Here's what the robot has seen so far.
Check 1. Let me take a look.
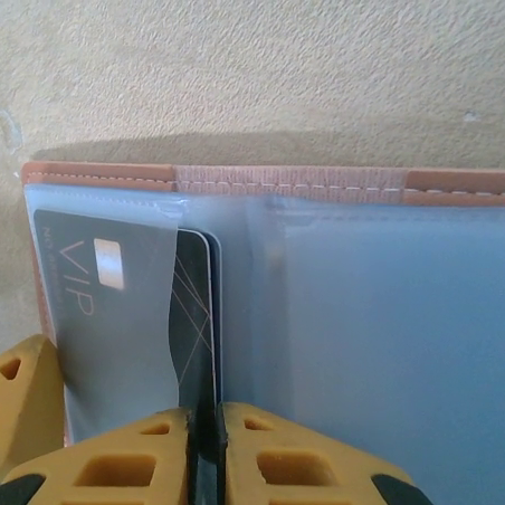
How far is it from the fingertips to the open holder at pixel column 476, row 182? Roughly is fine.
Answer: 68 mm.
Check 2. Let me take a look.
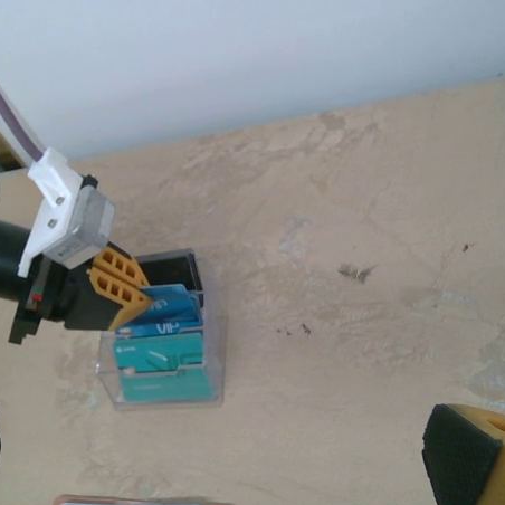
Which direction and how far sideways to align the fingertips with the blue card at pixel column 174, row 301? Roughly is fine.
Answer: 31 mm left.
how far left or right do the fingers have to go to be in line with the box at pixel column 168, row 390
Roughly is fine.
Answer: 36 mm left.
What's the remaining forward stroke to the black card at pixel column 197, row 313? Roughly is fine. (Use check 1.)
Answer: 9 mm.
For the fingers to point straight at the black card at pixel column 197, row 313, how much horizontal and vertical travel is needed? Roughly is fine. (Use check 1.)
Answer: 2 mm left; 22 mm up.
